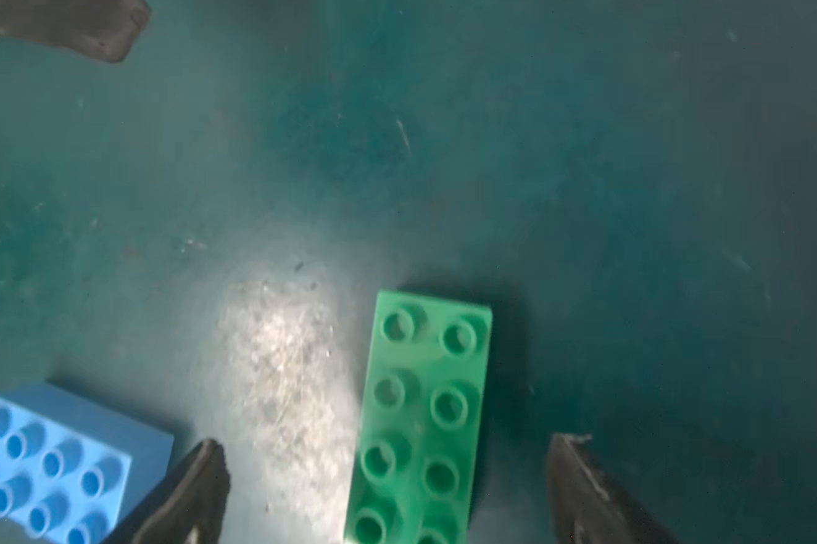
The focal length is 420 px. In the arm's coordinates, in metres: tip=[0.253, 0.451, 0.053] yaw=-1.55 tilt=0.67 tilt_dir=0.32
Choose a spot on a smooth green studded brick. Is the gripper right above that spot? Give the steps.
Smooth green studded brick: at (421, 443)
Spot straight below the gripper: (401, 449)
Error right in the picture ≈ 0.005 m
Error up in the picture ≈ 0.001 m
Picture right, in the arm's axes = (cos(yaw), sin(yaw)) = (cos(-1.55), sin(-1.55)) = (0.021, -1.000)
Picture up, in the arm's axes = (-sin(yaw), cos(yaw)) = (1.000, 0.021)
Move = error right × picture right + error up × picture up = 0.005 × (0.021, -1.000) + 0.001 × (1.000, 0.021) = (0.001, -0.005) m
New position = tip + move = (0.253, 0.451) + (0.001, -0.005) = (0.254, 0.446) m
Length of the move = √(0.001² + (-0.005)²) = 0.005 m
Lined up (within 0.02 m)? 0.005 < 0.02, so yes
